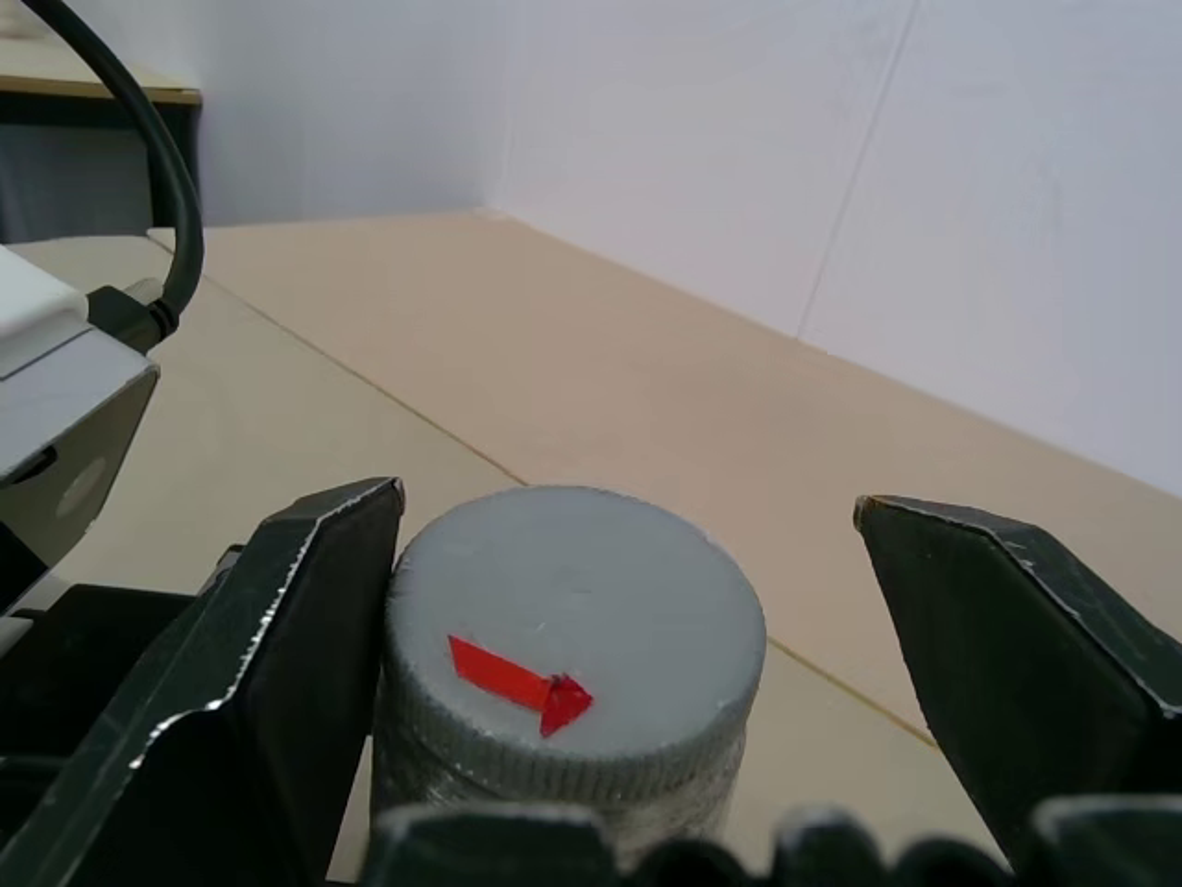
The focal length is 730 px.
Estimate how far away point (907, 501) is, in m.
0.089
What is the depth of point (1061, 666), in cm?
6.3
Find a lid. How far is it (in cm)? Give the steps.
Pixel: (580, 583)
Endpoints: (388, 645), (763, 645)
Size in pixels = 763 - 388 = 375 px
True size: about 4.3 cm
Depth = focal length * true size / size in pixels = 730 * 4.3 / 375 = 8.4 cm
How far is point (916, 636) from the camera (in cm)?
8.5
